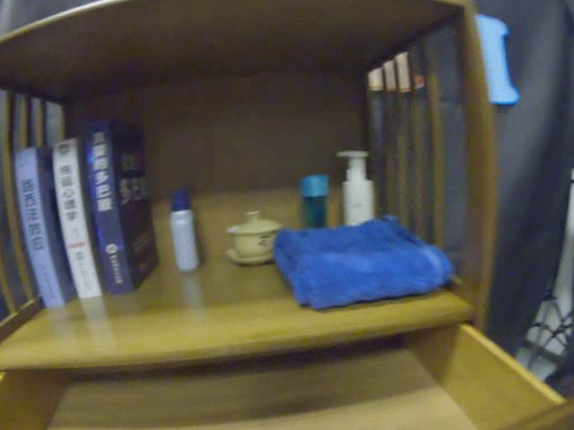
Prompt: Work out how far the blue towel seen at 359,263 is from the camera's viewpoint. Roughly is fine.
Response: 369mm

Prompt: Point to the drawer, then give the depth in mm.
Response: 255,421, 332mm

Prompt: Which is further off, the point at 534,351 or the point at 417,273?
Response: The point at 534,351

